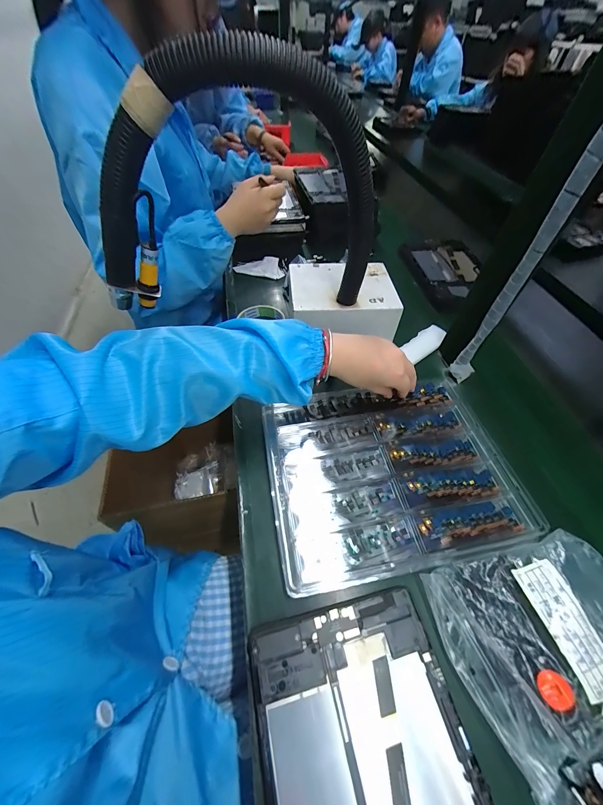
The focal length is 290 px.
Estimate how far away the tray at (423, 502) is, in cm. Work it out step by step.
Endpoints: (284, 585), (546, 520)
Real size ≈ 32.8 cm
Size in the image = √((546 - 284)² + (585 - 520)²) = 270 px
Depth = focal length · real size / size in the image = 290 · 32.8 / 270 = 35.2 cm
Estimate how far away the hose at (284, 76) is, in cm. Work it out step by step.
Endpoints: (156, 47), (156, 306)
Real size ≈ 26.6 cm
Size in the image = 306 - 47 = 259 px
Depth = focal length · real size / size in the image = 290 · 26.6 / 259 = 29.8 cm
